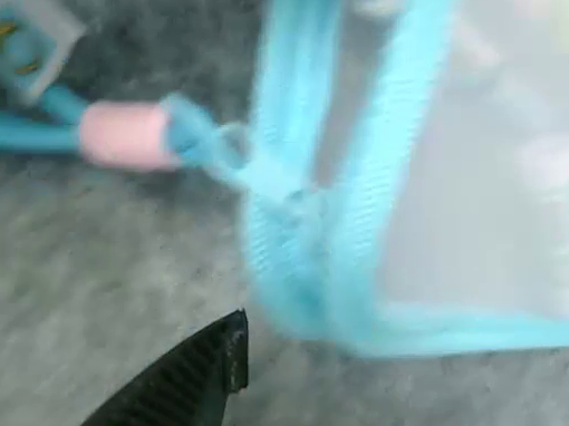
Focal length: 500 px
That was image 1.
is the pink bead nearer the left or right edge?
left
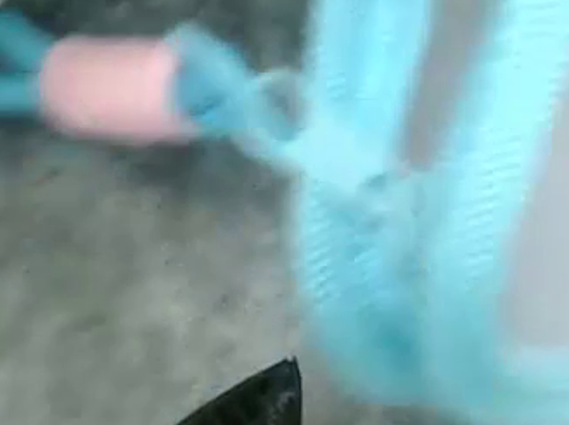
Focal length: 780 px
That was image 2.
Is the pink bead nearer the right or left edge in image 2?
left
